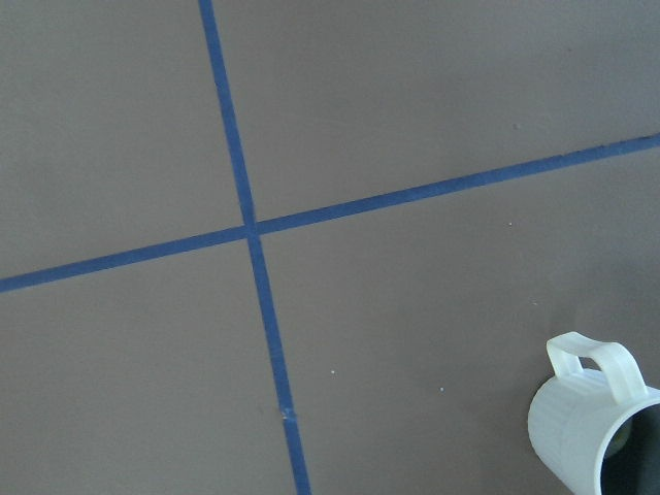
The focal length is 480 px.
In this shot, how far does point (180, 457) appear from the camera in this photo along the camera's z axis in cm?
33.9

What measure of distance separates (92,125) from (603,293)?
0.39 meters

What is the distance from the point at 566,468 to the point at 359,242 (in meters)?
0.19

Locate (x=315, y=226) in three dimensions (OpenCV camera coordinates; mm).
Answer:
(-11, -18, 350)

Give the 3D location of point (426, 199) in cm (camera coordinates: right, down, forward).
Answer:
(7.0, -3.7, 35.1)

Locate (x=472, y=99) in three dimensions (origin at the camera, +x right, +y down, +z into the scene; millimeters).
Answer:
(105, -112, 355)

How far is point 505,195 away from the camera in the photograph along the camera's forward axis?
0.35 metres

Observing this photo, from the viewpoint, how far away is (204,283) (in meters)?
0.35

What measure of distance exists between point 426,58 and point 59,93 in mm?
275

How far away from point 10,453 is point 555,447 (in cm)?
37.1

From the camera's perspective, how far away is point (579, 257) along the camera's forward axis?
13.67 inches

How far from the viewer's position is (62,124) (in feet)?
1.17

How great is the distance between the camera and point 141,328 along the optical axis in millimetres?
345

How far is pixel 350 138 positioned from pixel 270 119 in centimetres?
6.0

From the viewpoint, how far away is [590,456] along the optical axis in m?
0.26

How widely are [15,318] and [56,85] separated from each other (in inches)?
6.88

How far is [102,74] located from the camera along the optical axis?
35.8 centimetres

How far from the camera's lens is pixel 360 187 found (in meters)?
0.35
